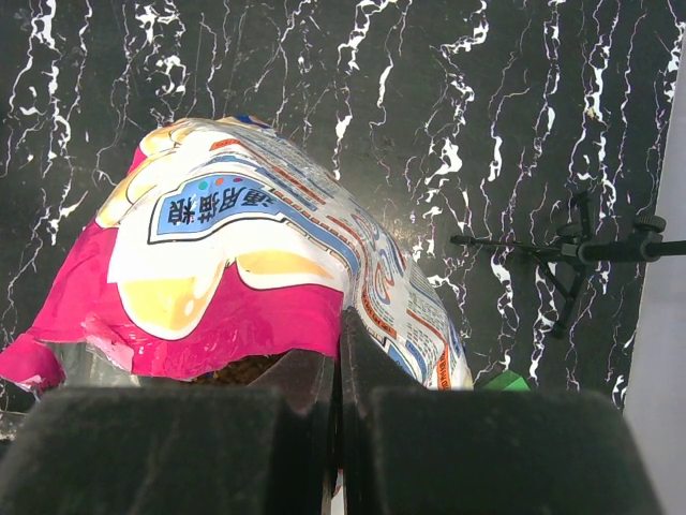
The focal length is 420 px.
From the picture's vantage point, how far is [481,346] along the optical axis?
0.472m

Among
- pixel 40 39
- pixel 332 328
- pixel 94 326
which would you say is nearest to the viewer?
pixel 332 328

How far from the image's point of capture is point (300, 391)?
3.03 inches

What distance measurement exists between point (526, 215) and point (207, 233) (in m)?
0.417

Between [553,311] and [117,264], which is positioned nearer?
[117,264]

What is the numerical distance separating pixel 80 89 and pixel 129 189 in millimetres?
333

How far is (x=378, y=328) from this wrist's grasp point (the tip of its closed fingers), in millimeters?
37

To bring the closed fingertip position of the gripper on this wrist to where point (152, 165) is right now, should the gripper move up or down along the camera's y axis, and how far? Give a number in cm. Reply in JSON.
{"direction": "up", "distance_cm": 6.5}

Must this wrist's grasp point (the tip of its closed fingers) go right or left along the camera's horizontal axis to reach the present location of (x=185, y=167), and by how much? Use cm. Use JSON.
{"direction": "left", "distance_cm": 6.8}

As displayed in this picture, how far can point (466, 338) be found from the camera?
18.51 inches

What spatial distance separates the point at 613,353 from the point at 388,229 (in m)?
0.305

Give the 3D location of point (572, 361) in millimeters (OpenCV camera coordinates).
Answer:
(266, 115, 483)

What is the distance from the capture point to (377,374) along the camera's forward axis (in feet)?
0.283

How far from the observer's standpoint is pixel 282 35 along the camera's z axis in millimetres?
453

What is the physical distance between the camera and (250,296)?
137mm

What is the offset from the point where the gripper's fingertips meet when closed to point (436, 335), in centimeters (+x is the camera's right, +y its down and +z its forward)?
(5.0, 1.8, 6.8)

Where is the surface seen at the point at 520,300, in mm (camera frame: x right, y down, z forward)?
(201, 44, 477)

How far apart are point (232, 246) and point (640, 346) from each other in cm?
53.0

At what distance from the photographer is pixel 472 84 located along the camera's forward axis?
0.474 meters

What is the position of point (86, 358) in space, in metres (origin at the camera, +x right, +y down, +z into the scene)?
(-0.099, 0.037, 0.159)

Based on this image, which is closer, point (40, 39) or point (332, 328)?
point (332, 328)

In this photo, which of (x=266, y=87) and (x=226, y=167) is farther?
(x=266, y=87)

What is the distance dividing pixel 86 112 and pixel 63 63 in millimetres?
54

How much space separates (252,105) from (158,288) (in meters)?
0.346

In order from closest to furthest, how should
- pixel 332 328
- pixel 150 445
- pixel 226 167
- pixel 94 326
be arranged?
1. pixel 150 445
2. pixel 332 328
3. pixel 94 326
4. pixel 226 167

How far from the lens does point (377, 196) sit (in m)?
0.461

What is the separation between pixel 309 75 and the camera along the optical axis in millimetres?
455
